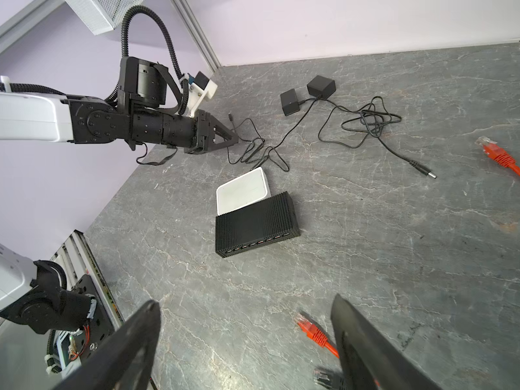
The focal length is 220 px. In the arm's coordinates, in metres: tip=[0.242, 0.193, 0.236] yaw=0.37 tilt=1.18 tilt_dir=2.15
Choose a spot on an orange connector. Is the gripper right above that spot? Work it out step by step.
Orange connector: at (312, 332)
Spot straight below the gripper: (330, 347)
Offset right in the picture: about -0.016 m
Offset up in the picture: about 0.014 m
Picture right, in the arm's axes = (cos(yaw), sin(yaw)) = (cos(0.37), sin(0.37)) = (0.932, 0.362)
Picture up, in the arm's axes = (-sin(yaw), cos(yaw)) = (-0.362, 0.932)
Move = offset right * picture right + offset up * picture up = -0.016 * (0.932, 0.362) + 0.014 * (-0.362, 0.932) = (-0.020, 0.007) m
Goal = tip + move = (0.242, 0.193) + (-0.020, 0.007) = (0.222, 0.200) m
Length of the move = sqrt((-0.020)^2 + 0.007^2) = 0.021 m
Lined up (within 0.02 m)? 0.021 >= 0.02, so no
